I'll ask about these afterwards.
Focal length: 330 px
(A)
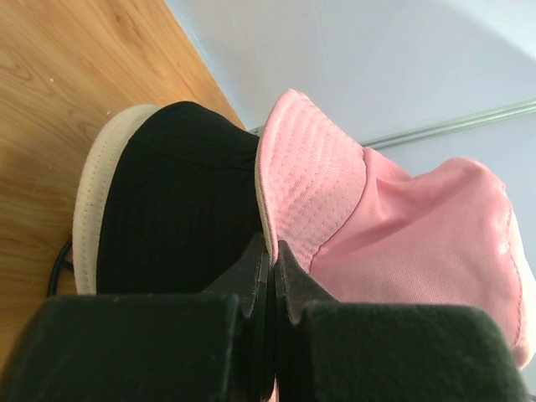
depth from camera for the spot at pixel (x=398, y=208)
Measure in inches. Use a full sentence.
The estimated depth of the spot at pixel (x=398, y=208) from the camera is 8.0 in.
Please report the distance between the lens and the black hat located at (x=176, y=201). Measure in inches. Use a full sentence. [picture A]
The distance from the camera to the black hat located at (x=176, y=201) is 7.1 in.
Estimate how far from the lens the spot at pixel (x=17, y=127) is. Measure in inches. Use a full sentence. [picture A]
Along the camera's viewing axis, the spot at pixel (x=17, y=127) is 9.1 in out.
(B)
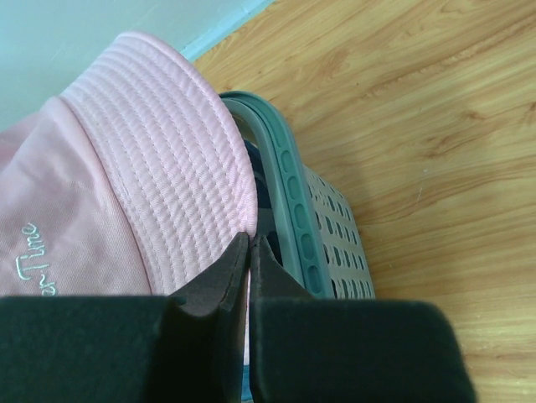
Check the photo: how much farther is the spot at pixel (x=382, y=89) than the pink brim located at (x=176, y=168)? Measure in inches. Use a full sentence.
Relative to the camera, the spot at pixel (x=382, y=89) is deeper than the pink brim located at (x=176, y=168) by 6.0 in.
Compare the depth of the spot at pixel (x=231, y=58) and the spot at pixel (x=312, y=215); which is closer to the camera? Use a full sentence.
Comparing the spot at pixel (x=231, y=58) with the spot at pixel (x=312, y=215), the nearer to the camera is the spot at pixel (x=312, y=215).
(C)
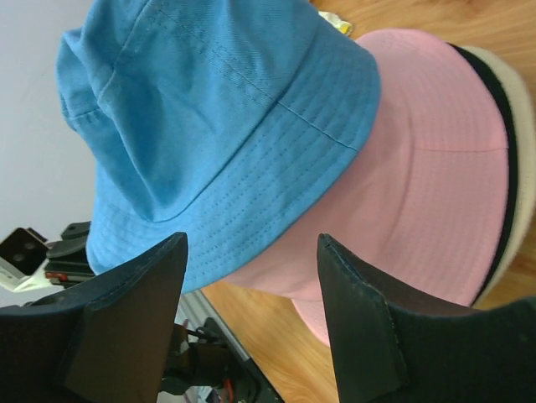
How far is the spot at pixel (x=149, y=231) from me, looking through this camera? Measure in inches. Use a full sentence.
In this image, the depth of the spot at pixel (x=149, y=231) is roughly 9.3 in.
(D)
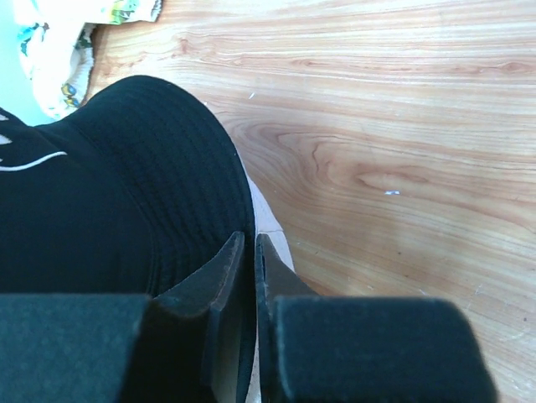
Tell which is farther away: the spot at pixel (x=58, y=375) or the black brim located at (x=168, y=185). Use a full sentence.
Checking the spot at pixel (x=58, y=375) against the black brim located at (x=168, y=185), the farther from the camera turns out to be the black brim located at (x=168, y=185).
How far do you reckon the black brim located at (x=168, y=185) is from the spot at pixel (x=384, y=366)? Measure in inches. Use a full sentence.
Taking depth into account, the black brim located at (x=168, y=185) and the spot at pixel (x=384, y=366) are 6.0 in apart.
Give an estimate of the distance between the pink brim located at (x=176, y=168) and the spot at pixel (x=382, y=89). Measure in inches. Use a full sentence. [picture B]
The distance of the pink brim located at (x=176, y=168) from the spot at pixel (x=382, y=89) is about 9.6 in.
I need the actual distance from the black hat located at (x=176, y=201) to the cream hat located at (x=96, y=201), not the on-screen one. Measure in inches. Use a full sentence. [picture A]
Measured point to point, the black hat located at (x=176, y=201) and the cream hat located at (x=96, y=201) are 1.6 in apart.
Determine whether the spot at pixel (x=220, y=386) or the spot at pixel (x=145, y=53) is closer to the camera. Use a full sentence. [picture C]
Looking at the spot at pixel (x=220, y=386) and the spot at pixel (x=145, y=53), what sits nearer the lens is the spot at pixel (x=145, y=53).
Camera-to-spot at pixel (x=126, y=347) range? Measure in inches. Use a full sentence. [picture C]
The spot at pixel (x=126, y=347) lies at roughly 3.3 in from the camera.
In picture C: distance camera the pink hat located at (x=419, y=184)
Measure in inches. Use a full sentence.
The pink hat located at (x=419, y=184) appears at a camera distance of 7.8 in.
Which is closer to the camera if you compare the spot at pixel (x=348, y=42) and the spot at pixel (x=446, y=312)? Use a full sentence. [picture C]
Of the spot at pixel (x=348, y=42) and the spot at pixel (x=446, y=312), the lower depth value goes to the spot at pixel (x=446, y=312).
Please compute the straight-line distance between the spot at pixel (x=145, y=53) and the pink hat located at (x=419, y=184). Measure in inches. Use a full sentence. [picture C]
The real-world distance between the spot at pixel (x=145, y=53) and the pink hat located at (x=419, y=184) is approximately 6.9 in.
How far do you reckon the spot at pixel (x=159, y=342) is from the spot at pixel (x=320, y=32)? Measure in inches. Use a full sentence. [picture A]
Measured point to point, the spot at pixel (x=159, y=342) and the spot at pixel (x=320, y=32) are 28.6 in apart.
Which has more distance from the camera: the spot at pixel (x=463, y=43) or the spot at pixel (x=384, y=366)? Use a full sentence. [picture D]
For the spot at pixel (x=384, y=366) versus the spot at pixel (x=463, y=43), the deeper object is the spot at pixel (x=463, y=43).
